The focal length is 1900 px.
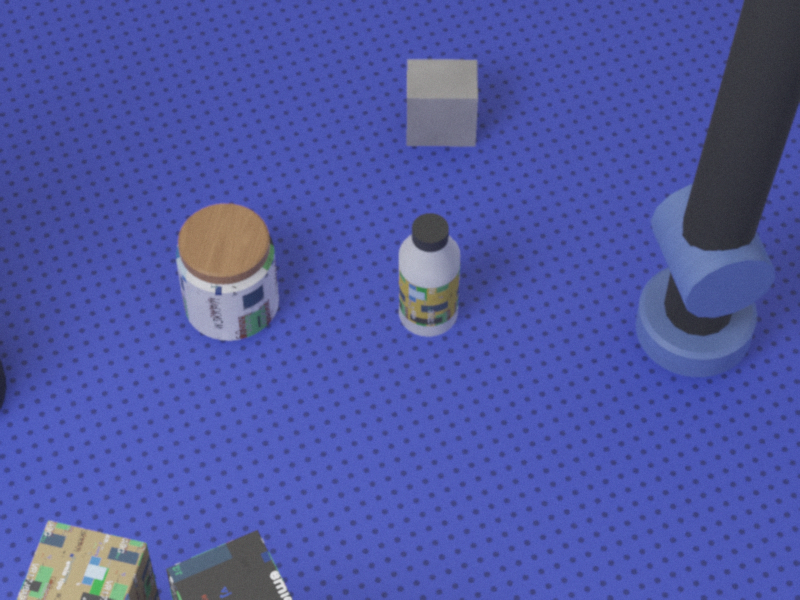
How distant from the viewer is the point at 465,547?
149.6 centimetres

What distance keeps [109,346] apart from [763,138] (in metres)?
0.580

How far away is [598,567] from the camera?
1486 millimetres

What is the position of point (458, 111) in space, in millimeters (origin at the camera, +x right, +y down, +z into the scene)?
(52, -167, 1683)

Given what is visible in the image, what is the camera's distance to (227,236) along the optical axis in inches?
60.92

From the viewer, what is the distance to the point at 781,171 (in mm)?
1709

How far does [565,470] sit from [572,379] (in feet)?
0.286

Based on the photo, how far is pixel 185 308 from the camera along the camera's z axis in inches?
63.07

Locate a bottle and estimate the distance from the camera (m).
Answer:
[429,277], 1.538 m

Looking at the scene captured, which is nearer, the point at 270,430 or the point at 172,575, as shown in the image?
the point at 172,575

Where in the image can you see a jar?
(227, 271)

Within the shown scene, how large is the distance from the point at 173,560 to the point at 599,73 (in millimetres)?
620

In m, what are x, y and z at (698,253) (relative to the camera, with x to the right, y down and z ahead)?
(0.231, -0.036, 1.476)

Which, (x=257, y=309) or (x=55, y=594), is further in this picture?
(x=257, y=309)

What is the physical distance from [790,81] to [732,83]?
0.043 m

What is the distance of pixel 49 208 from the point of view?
5.523 feet

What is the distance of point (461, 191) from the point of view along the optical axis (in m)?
1.695

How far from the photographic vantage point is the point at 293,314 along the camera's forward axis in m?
1.620

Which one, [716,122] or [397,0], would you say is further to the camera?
[397,0]
